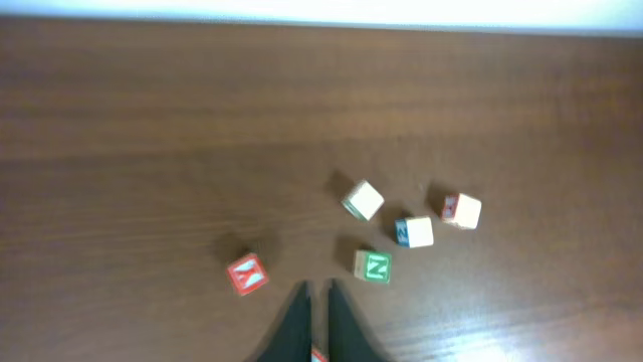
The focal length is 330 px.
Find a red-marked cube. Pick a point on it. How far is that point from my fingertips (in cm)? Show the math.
Where the fingertips would meet: at (319, 297), depth ~ 9.5 cm
Red-marked cube: at (246, 273), depth ~ 32.0 cm
Forward = object depth - fingertip depth = 32.0 - 9.5 = 22.5 cm
Right of the fingertips ~ -7.4 cm
Down from the fingertips ~ 5.5 cm
Straight-line distance = sqrt(forward**2 + right**2 + down**2) = sqrt(22.5**2 + (-7.4)**2 + 5.5**2) = 24.3 cm
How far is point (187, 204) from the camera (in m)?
0.347
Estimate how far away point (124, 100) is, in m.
0.350
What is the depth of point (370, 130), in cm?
41.1
